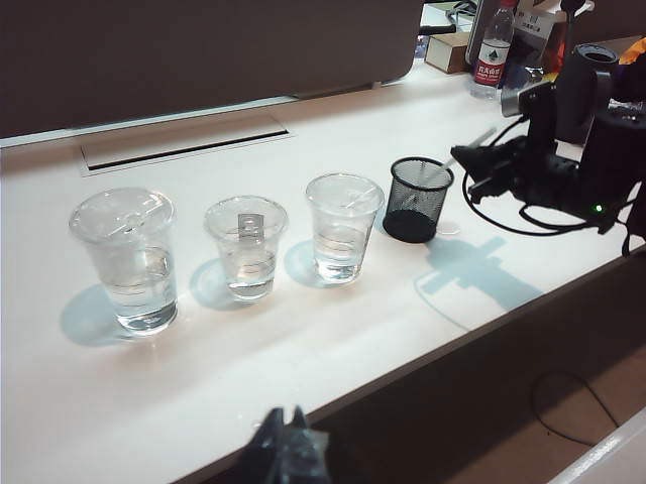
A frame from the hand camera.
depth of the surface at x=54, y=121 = 831mm
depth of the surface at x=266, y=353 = 517mm
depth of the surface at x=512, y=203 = 796mm
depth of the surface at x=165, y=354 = 505mm
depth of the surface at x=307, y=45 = 995mm
